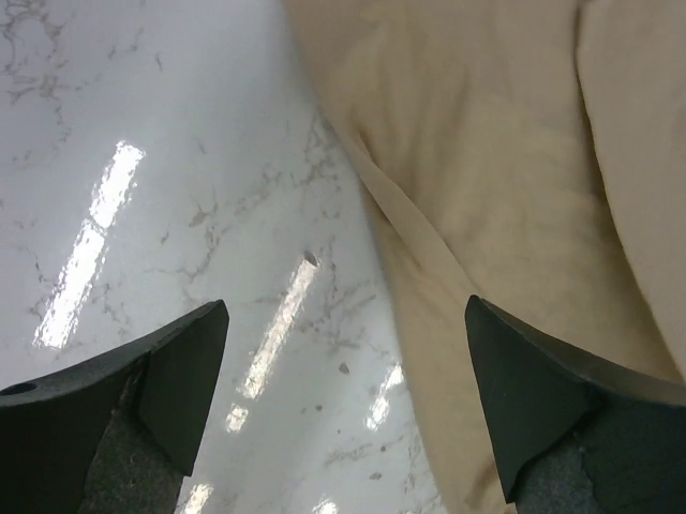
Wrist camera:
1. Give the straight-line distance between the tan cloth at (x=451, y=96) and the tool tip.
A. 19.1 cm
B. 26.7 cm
A.
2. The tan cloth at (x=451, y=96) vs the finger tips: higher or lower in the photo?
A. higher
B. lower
A.
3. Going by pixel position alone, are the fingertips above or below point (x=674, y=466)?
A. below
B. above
B.
